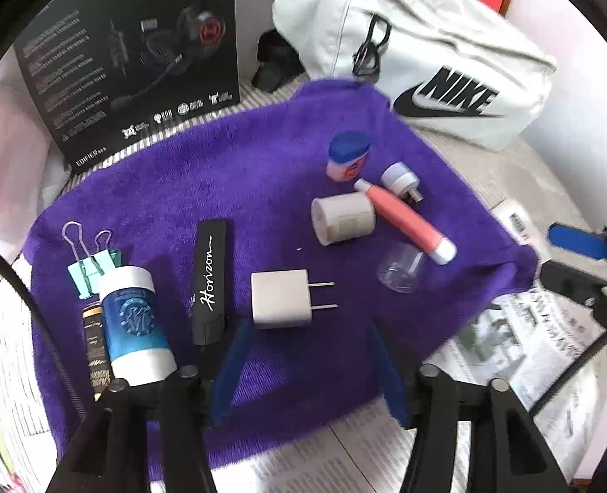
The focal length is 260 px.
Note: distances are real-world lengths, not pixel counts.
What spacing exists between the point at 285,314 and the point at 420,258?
0.085m

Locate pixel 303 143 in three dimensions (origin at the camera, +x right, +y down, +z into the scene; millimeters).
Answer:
(0, -90, 209)

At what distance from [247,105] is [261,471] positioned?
0.329 meters

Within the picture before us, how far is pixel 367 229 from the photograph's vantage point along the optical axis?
0.505 feet

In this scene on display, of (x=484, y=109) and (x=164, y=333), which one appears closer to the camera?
(x=164, y=333)

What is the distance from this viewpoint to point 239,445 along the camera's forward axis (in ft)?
0.278

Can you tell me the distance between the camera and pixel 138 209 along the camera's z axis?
0.170m

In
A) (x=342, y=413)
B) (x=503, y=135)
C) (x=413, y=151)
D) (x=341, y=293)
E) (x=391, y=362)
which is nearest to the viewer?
(x=391, y=362)

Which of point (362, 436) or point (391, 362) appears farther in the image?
point (362, 436)

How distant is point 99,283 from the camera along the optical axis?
0.363ft

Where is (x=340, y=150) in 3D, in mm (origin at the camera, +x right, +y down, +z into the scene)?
(26, -67, 168)

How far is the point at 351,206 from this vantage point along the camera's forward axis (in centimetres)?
14.9

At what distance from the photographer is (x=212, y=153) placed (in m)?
0.187

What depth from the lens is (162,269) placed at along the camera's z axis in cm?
15.1

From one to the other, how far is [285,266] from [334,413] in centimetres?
9.2

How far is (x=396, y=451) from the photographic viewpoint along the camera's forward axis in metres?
0.110

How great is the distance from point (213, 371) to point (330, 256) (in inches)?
4.28

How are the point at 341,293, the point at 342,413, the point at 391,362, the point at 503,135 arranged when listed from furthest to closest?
the point at 503,135
the point at 341,293
the point at 342,413
the point at 391,362

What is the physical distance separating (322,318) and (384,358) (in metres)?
0.064

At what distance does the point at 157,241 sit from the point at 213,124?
3.91 inches

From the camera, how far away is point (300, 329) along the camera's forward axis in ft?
0.463

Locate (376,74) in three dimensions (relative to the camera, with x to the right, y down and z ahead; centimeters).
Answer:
(6.7, -16.1, 19.1)

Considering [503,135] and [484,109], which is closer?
[484,109]
